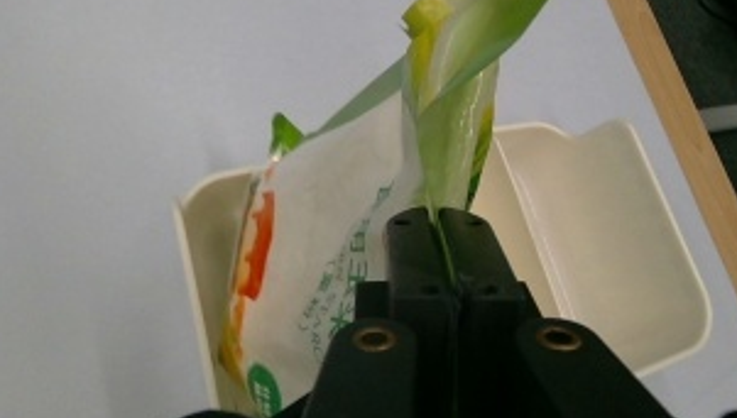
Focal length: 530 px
Prompt: The tray located at 608,226 to the point at 89,411, how far? Answer in centimeters.
Response: 28.5

Prompt: Looking at this photo, what's the depth of the tray located at 608,226? Answer in centimeters.
Response: 29.9

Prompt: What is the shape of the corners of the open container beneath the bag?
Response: Rounded

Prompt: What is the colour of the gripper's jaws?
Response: Black

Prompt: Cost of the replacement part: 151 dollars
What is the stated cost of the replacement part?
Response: 151 dollars

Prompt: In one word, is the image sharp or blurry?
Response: Blurry

